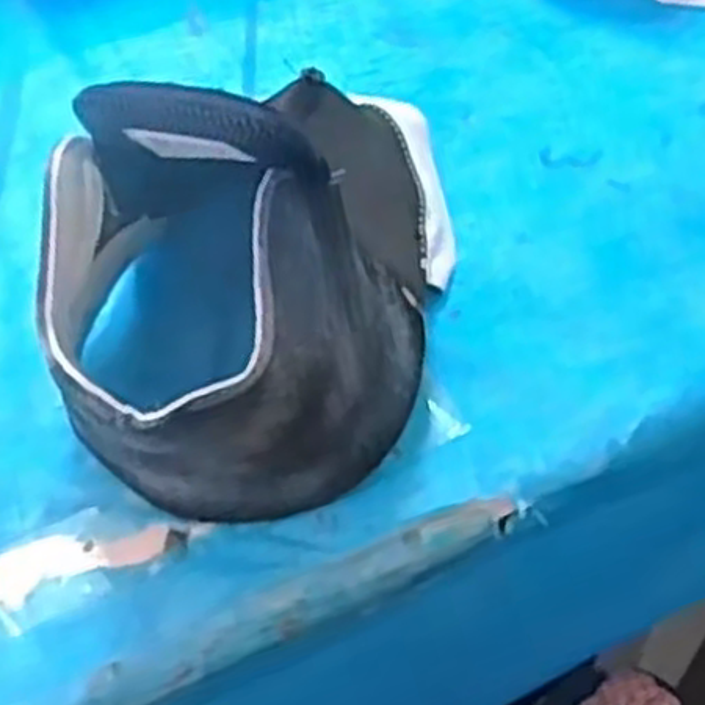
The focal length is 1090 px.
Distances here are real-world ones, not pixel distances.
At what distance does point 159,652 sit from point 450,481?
0.147 metres

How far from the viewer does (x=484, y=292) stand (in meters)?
0.584

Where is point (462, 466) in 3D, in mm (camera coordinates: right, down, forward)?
(52, 53, 515)

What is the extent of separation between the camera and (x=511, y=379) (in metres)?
0.547

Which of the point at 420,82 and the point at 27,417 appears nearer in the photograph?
the point at 27,417

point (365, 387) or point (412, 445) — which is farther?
point (412, 445)

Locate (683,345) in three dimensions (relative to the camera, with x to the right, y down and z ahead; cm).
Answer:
(17.1, -0.4, 55.5)

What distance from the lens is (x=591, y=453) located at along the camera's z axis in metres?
0.522

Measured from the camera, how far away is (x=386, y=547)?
1.620 ft

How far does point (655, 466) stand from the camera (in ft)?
1.780

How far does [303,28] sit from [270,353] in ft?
1.224

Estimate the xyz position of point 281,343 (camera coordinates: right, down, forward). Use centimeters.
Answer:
(-2.7, -0.4, 42.3)

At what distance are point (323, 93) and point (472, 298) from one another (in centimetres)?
13.6

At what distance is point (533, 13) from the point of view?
0.728 m

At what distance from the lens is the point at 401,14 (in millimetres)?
732

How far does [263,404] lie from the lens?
42.7cm

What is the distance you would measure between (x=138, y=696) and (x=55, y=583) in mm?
66

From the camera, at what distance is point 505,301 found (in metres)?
0.580

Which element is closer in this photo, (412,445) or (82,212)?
(82,212)

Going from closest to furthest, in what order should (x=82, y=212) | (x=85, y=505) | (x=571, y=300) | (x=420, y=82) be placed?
(x=82, y=212)
(x=85, y=505)
(x=571, y=300)
(x=420, y=82)

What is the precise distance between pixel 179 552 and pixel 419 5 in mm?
423

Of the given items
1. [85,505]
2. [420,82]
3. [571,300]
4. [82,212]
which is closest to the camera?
[82,212]

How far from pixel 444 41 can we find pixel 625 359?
27.9 cm
